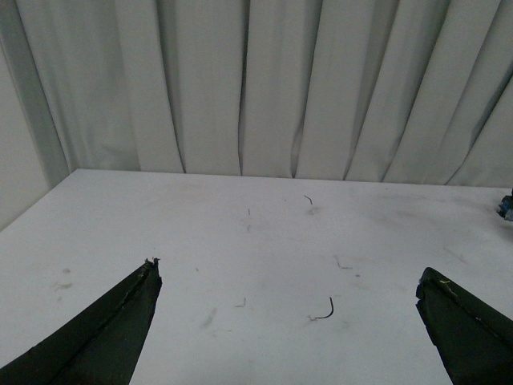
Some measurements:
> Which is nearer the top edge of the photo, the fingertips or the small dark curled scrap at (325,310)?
The fingertips are nearer the top of the photo than the small dark curled scrap at (325,310).
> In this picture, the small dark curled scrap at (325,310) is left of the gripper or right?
Right, that's it.
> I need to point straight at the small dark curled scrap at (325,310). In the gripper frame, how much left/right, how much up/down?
To center the small dark curled scrap at (325,310) on the tool axis, the gripper moves 8 cm right and 26 cm down.
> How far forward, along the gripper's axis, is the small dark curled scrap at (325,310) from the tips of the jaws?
The small dark curled scrap at (325,310) is 20 cm ahead.
